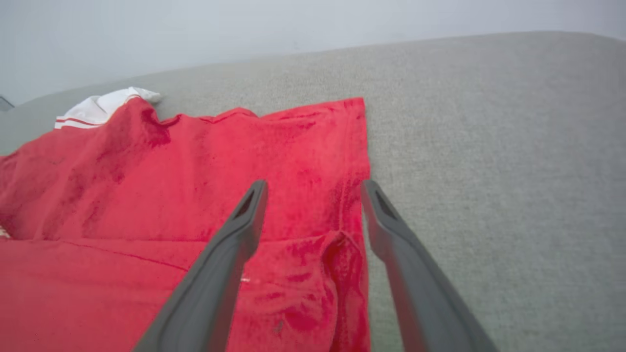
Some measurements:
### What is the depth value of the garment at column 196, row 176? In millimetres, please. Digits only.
204

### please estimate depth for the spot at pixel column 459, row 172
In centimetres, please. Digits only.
17.1

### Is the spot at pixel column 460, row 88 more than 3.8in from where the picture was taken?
Yep

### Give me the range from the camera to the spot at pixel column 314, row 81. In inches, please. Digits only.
11.0

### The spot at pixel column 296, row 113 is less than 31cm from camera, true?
Yep

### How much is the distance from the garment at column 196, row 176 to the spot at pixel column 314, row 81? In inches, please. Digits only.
6.6

